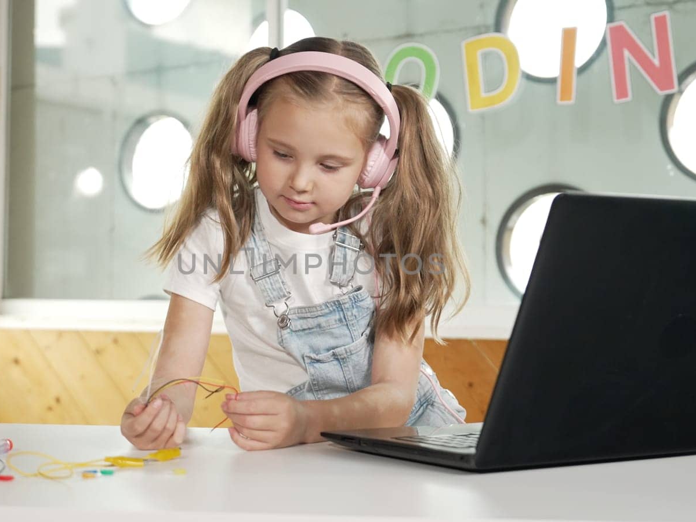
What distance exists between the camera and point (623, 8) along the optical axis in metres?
2.24

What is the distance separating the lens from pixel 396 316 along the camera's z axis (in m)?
1.20

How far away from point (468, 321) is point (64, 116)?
1638 mm

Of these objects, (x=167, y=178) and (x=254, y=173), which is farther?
(x=167, y=178)

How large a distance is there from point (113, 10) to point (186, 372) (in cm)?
215

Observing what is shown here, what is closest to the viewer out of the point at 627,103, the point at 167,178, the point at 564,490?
the point at 564,490

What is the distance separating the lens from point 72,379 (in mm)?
2747

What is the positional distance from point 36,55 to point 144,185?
2.20 ft

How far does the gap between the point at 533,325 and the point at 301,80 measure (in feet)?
2.09

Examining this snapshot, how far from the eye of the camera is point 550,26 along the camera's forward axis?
2.32m

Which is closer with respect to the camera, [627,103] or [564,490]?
[564,490]

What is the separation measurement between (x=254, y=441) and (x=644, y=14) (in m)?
1.83

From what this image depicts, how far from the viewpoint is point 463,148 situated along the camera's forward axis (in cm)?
238

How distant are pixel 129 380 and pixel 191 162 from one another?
5.08 feet

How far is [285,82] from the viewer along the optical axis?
1139mm

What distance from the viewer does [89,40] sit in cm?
298

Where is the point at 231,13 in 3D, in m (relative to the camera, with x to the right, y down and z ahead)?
(-0.38, -0.80, 2.75)

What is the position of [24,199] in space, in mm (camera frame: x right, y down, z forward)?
(-1173, -222, 3045)

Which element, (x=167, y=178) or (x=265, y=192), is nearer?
(x=265, y=192)

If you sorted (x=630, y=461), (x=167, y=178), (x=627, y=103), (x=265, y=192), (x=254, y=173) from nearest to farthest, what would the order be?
1. (x=630, y=461)
2. (x=265, y=192)
3. (x=254, y=173)
4. (x=627, y=103)
5. (x=167, y=178)

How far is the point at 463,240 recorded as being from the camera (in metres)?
2.36

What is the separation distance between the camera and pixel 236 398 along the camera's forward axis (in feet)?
2.65

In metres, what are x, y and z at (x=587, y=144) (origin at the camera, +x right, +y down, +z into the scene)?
(0.63, -0.31, 2.26)
